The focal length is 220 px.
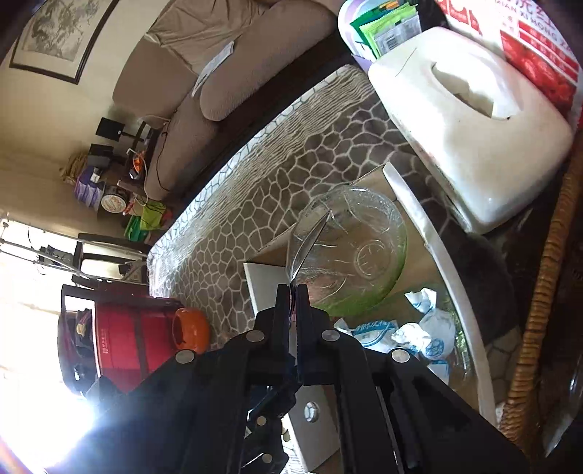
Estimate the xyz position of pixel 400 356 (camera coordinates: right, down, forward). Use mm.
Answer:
(39, 43, 64)

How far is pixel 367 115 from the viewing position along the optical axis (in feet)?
0.822

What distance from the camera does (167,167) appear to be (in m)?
0.930

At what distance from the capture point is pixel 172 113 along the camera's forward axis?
114.3 centimetres

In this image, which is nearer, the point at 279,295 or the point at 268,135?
the point at 279,295

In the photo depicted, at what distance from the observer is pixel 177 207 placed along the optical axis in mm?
1246

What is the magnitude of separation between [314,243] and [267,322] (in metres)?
0.087

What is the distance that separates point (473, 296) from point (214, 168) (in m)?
1.095

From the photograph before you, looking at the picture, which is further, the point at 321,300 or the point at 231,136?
the point at 231,136

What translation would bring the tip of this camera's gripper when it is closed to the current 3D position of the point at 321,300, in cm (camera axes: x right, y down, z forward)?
(2.2, 1.1, 2.8)

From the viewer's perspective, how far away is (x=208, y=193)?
476mm

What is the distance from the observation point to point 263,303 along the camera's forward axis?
8.78 inches

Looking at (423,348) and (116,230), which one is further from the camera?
(116,230)

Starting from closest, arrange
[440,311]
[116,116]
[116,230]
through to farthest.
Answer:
[440,311]
[116,116]
[116,230]

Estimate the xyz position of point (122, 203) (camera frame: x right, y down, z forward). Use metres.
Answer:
(-1.366, -0.260, 1.455)

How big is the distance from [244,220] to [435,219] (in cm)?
28.4

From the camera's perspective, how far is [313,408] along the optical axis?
0.184 m

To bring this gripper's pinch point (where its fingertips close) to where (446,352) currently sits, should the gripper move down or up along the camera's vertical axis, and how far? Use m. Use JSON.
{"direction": "down", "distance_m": 0.052}

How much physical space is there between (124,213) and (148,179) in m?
0.494

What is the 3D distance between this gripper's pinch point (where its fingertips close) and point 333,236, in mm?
58

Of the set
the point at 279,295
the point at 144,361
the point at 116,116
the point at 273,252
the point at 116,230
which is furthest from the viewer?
the point at 116,230

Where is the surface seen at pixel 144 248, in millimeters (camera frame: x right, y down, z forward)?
(-1055, 96, 1383)

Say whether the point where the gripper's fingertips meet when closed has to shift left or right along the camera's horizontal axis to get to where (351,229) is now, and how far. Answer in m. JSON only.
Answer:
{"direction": "right", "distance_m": 0.043}

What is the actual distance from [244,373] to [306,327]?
35 mm

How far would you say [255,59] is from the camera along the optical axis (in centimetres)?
60.3

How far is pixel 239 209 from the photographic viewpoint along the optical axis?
15.09 inches

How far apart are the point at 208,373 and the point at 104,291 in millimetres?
456
